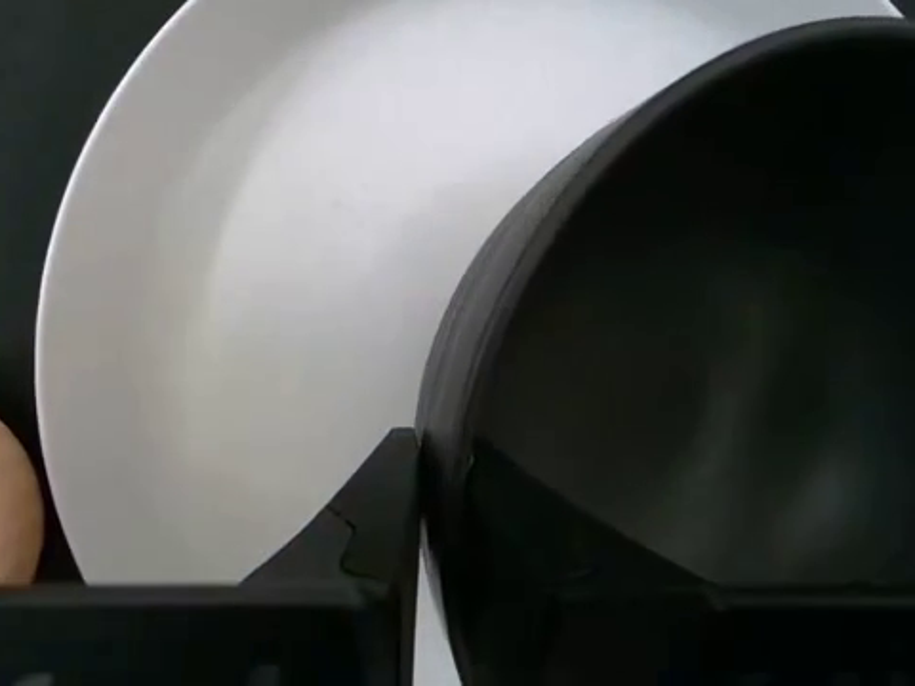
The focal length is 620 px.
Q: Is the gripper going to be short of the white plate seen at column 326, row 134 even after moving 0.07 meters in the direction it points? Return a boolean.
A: true
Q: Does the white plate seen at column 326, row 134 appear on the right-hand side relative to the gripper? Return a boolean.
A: false
